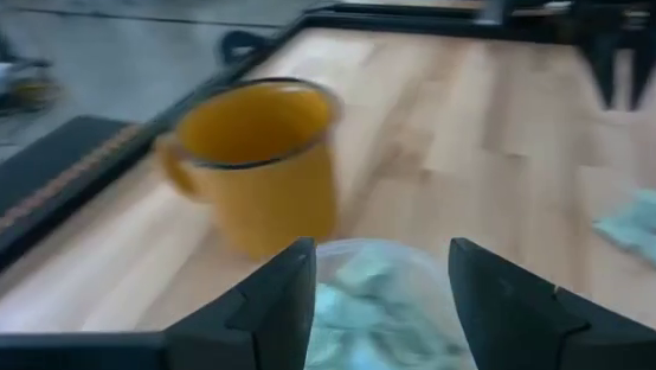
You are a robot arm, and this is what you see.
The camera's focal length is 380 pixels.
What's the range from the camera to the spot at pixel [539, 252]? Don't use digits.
twenty-six centimetres
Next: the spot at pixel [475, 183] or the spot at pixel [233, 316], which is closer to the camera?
the spot at pixel [233, 316]
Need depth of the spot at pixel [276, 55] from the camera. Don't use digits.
fifty-seven centimetres
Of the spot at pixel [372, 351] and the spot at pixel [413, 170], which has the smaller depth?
the spot at pixel [372, 351]
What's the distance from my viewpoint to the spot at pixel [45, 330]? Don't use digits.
twenty-six centimetres
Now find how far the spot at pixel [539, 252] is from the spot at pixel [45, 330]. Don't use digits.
thirty-four centimetres
